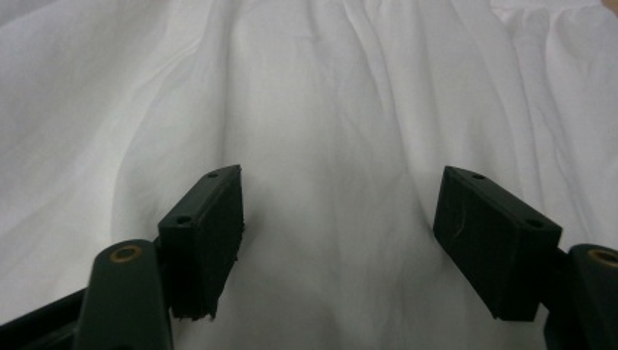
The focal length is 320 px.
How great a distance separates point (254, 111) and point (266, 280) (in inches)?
3.45

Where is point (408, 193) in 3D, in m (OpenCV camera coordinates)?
(0.044, 0.008, 0.138)

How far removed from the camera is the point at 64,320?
6.3cm

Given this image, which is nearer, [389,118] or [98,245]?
[98,245]

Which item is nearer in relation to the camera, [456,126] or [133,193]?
[133,193]

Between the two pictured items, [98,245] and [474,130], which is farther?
[474,130]

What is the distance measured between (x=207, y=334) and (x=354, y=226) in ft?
0.21

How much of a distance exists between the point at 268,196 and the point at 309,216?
0.85 inches

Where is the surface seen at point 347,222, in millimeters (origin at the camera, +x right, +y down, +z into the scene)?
(16, 19, 128)

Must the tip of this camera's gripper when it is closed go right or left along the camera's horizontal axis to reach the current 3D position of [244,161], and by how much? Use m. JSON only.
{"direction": "left", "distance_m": 0.040}

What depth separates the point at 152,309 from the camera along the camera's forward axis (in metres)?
0.05

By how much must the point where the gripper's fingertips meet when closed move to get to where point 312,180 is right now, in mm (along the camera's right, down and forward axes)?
(-7, -4, 29)

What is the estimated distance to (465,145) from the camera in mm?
161

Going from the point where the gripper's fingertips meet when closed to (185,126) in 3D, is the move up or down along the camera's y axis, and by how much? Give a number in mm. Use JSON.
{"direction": "up", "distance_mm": 30}

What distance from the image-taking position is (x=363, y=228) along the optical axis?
12.7 cm

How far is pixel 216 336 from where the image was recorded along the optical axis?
100 mm

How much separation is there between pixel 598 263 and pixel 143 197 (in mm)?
143

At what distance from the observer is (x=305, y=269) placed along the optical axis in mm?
117

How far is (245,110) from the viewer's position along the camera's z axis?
0.17 m

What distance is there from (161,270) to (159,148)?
0.09m

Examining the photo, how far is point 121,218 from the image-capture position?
4.92 inches

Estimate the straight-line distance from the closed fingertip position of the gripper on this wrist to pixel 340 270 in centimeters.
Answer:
2.9

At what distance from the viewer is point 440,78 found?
17.7 centimetres

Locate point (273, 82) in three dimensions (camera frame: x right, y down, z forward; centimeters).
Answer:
(-1.9, -5.0, 17.1)
